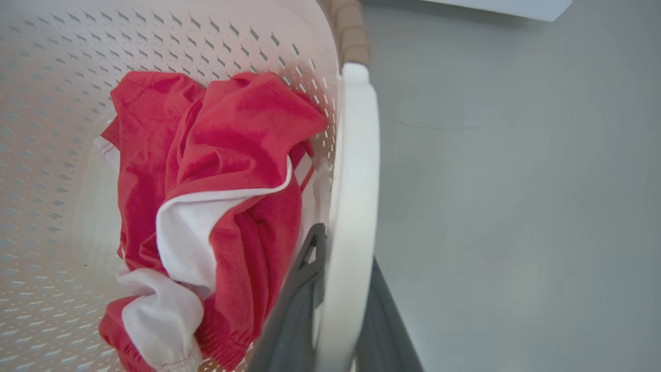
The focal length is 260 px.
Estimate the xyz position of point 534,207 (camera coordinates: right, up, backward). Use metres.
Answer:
(0.159, -0.016, -0.194)

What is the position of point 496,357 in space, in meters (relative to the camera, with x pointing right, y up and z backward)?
(0.127, -0.130, -0.189)

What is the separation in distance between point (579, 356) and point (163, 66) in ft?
1.21

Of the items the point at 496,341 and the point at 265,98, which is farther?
the point at 496,341

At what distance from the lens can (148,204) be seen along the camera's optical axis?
0.19 meters

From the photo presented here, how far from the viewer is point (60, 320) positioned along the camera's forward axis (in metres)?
0.17

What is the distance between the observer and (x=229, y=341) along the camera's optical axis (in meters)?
0.12

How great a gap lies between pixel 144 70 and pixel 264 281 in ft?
0.56

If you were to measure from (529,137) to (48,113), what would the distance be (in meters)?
0.37

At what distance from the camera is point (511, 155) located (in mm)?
198

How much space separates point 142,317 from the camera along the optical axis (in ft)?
0.38

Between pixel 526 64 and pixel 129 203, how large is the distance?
1.079 feet

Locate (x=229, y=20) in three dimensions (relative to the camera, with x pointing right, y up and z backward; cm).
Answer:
(-4.9, 8.1, -12.2)

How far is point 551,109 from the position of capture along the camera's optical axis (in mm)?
198

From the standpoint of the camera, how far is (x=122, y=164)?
19.7cm

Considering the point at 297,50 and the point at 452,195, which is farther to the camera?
the point at 452,195

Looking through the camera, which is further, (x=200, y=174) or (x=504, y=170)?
(x=504, y=170)

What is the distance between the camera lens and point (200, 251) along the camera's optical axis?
0.389 ft

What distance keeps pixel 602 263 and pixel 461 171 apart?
4.96 inches

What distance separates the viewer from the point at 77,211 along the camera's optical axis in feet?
0.69

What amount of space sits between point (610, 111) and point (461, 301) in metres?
0.20
